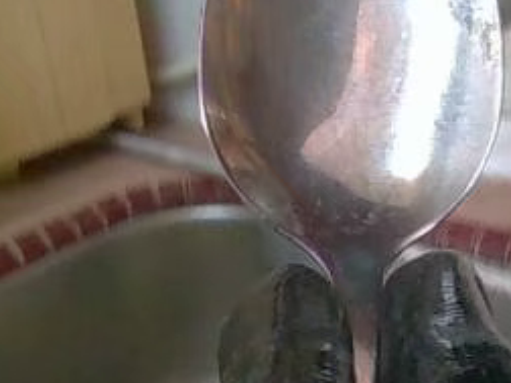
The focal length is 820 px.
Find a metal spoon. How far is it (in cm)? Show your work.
Position in the image: (351, 45)
Edge pixels: (211, 139), (493, 139)
Size in pixels = 493 - 211 = 282 px
Actual size ≈ 4.0 cm
Depth = focal length * actual size / size in pixels = 820 * 4.0 / 282 = 11.6 cm
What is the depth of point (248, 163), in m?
0.116
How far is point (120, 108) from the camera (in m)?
0.560
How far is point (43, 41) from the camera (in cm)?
49.7
